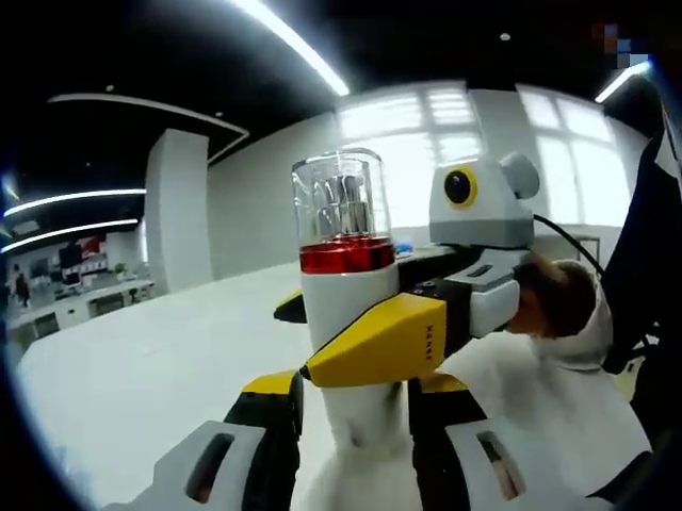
The white bottle @ (x=347, y=298) and the spot at pixel (x=220, y=257): distance, in meters? Round it. Reply in plain English.
Answer: They're about 4.1 m apart.
Which is more close to camera, the spot at pixel (x=220, y=257) or the white bottle @ (x=347, y=298)? Reply in plain English.
Answer: The white bottle @ (x=347, y=298) sits closer.
Give the depth of the spot at pixel (x=254, y=197) relative to the camera. (in meters) Round it. Reply in plain English.
Answer: Approximately 3.0 m.
In three-dimensional space, how far apart are the spot at pixel (x=254, y=197) and the spot at pixel (x=352, y=218), in meters? Round it. Reply in plain English.
Answer: About 3.5 m apart.
Is it the case that the spot at pixel (x=501, y=393) lies farther from the camera than the spot at pixel (x=287, y=199)? Return a boolean.
Answer: false
